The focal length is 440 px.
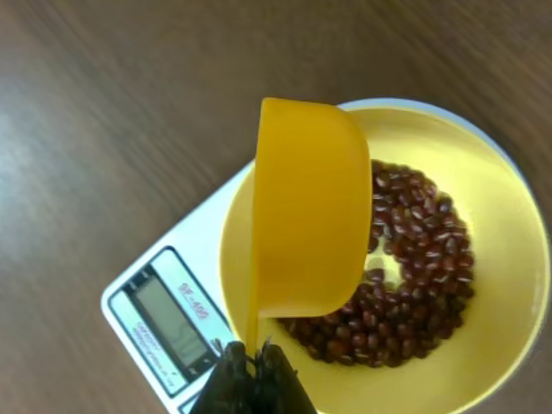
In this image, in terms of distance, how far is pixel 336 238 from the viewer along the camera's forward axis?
104 millimetres

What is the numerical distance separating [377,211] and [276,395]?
14.3cm

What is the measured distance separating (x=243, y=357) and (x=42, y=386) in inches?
9.83

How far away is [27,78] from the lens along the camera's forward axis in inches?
11.53

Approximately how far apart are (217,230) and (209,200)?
0.057 ft

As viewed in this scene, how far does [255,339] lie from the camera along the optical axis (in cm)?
9.2

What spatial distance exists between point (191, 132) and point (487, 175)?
0.171m

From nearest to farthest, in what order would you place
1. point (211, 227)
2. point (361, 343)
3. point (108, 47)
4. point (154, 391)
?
point (361, 343)
point (211, 227)
point (154, 391)
point (108, 47)

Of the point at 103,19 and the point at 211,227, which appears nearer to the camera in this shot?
the point at 211,227

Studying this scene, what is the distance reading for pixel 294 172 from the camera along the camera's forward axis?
0.103 m

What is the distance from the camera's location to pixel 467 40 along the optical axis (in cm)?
24.9

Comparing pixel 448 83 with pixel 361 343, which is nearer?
pixel 361 343

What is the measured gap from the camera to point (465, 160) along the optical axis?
0.170 metres

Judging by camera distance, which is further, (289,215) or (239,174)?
(239,174)

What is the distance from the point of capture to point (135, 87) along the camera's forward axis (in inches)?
10.97

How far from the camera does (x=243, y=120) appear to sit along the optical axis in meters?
0.265

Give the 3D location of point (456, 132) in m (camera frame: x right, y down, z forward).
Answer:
(0.066, -0.027, 0.162)

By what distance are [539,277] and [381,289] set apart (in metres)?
0.064

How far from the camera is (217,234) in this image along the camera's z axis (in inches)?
9.26

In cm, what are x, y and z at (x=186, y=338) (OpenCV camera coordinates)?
(-5.0, 7.3, 23.7)

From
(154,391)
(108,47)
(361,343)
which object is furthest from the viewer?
(108,47)

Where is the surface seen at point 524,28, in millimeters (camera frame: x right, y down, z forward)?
(138, -99, 245)

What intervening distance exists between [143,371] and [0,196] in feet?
0.516
